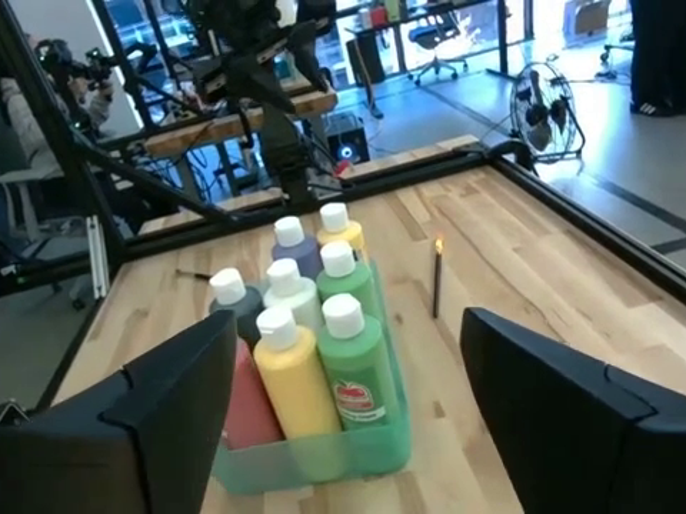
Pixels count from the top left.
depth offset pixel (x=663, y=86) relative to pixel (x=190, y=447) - 298 cm
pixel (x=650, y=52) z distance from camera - 298 cm
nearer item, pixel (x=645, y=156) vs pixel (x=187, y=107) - pixel (x=187, y=107)
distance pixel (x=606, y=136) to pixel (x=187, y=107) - 251 cm
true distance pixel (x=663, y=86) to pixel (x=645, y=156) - 80 cm
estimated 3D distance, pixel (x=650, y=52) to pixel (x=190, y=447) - 374 cm
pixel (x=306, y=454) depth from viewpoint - 37 cm
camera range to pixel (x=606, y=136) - 295 cm
